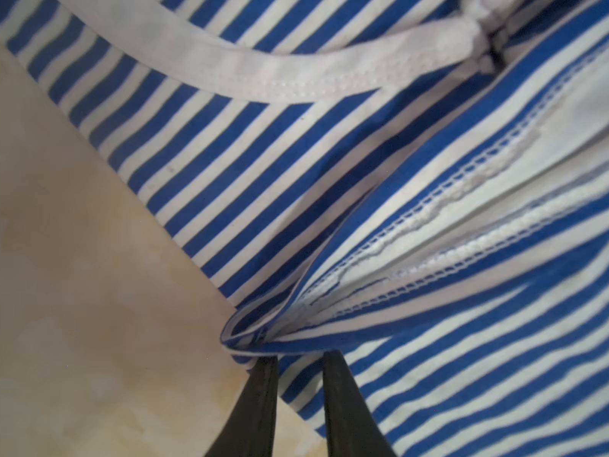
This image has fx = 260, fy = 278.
From the camera's view, relative to the striped cloth at (459,284), the pale armhole edging at (175,48) is on the left.
Gripper direction (vertical, image) to get closer to the pale armhole edging at (175,48): up.
the on-screen vertical direction for getting the striped cloth at (459,284) to the pale armhole edging at (175,48) is up
